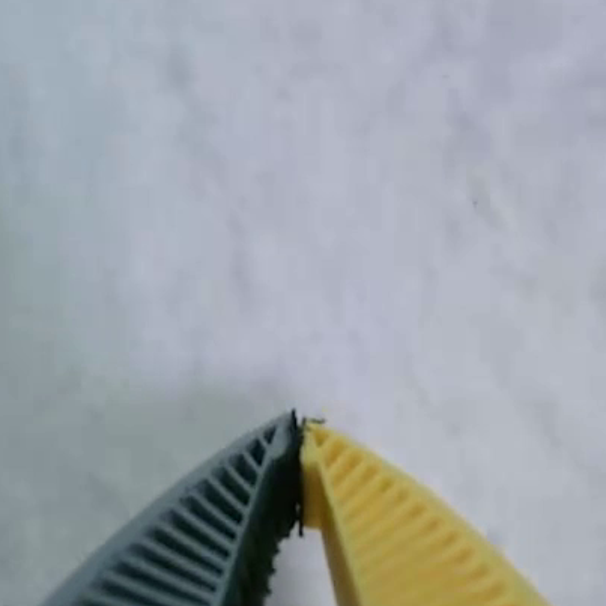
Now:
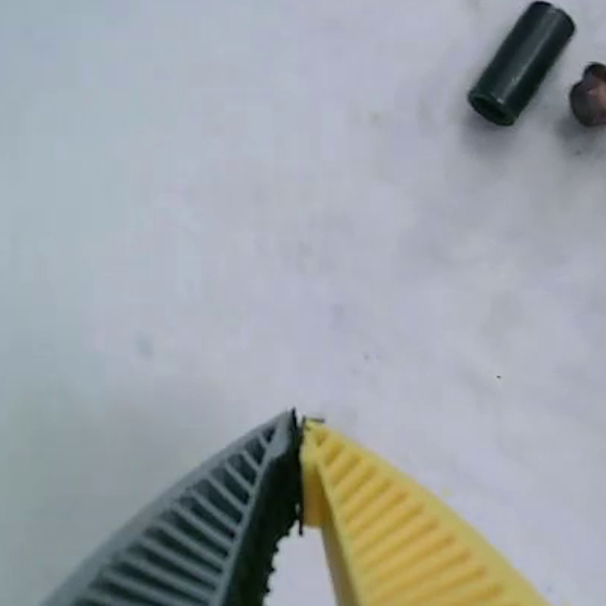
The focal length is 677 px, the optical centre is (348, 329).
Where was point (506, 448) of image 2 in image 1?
out of view
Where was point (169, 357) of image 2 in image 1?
[206, 101]
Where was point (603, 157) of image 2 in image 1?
out of view
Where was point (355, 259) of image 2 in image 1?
[521, 77]
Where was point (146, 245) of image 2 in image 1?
out of view
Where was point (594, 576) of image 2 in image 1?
out of view
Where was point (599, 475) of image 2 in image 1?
out of view
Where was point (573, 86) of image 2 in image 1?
out of view
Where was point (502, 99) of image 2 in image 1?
out of view
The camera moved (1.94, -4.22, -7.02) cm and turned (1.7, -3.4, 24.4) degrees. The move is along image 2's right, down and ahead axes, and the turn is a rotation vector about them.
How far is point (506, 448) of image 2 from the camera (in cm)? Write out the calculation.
Same point in image 1: out of view, so can't triangulate
Depth by eye ≈ 20.5 cm
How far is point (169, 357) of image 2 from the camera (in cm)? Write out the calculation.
Same point in image 1: (206, 101)
Lens distortion: small
Without the rotation = (206, 101) rotated by (-1.7, 3.4, -24.4) degrees = (172, 194)
Parallax in y = 194 - 357 = -163 px
Pixels from centre = 194 - 329 = -135 px
Depth = (focal length · move down - pixels from centre · move ahead) / parallax = (677 · (-4.22) - (-135) · (-7.02)) / (-163) = (-2856.94 - 947.7) / (-163) = -3804.64 / (-163) = 23.3 cm
